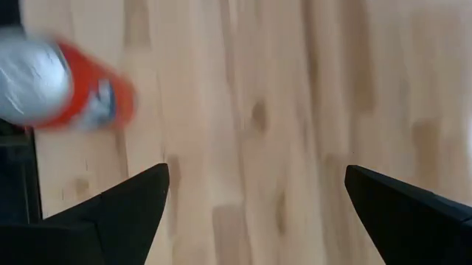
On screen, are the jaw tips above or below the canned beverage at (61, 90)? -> Below.
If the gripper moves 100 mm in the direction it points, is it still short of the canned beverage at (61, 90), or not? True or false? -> False.
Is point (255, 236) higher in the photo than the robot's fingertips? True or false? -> False.
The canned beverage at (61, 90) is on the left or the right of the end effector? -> Left.
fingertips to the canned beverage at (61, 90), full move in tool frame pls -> Left by 125 mm, up by 27 mm, forward by 55 mm.
